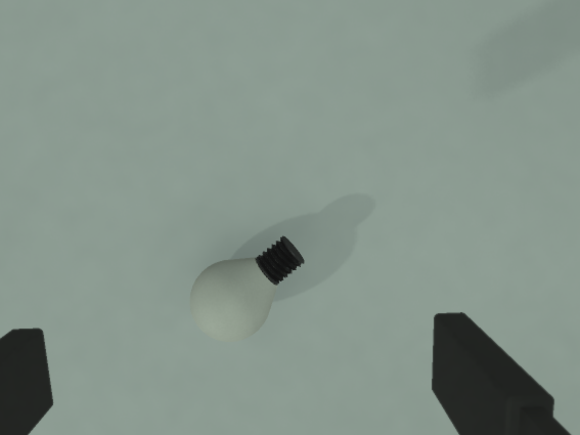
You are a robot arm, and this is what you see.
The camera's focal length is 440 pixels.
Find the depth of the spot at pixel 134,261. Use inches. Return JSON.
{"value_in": 7.3}

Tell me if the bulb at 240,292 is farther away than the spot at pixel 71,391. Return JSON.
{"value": false}

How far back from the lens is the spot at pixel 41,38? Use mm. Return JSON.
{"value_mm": 166}

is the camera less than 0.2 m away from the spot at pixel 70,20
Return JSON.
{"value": true}

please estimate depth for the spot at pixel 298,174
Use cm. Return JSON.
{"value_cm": 18.2}

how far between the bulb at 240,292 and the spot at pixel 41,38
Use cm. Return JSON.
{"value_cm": 12.1}

